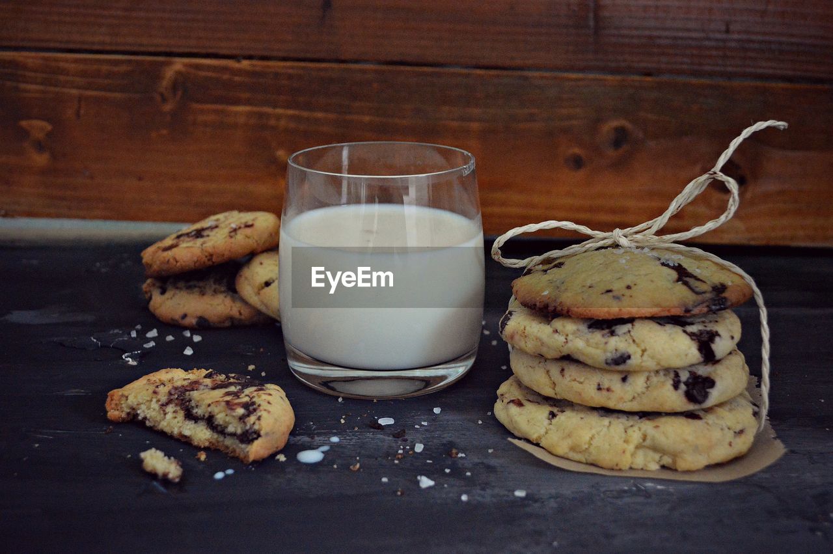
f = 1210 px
Question: What depth would a depth sensor at the camera report for the chocolate chip cookie located at [627, 431] (cm)? Digits only.
Answer: 41.2

Question: Compute the norm of the vector from the milk located at [410, 277] to the chocolate chip cookie located at [627, 431]. (Unit: cm) Digits only.
Answer: 9.7

Question: From this vantage point, how far off is the glass of milk located at [381, 267] (cm)? Digits only.
Answer: 44.1

Question: Range to the cookie stack tied with string located at [632, 346] (cm)? Digits only.
Answer: 40.5

Question: From this vantage point, how far off is the brown parchment paper located at [709, 474] (cm)? Digits only.
Answer: 40.8

Question: What's the range from the camera to the milk located at [410, 277] (cm)? Digits only.
Answer: 44.5

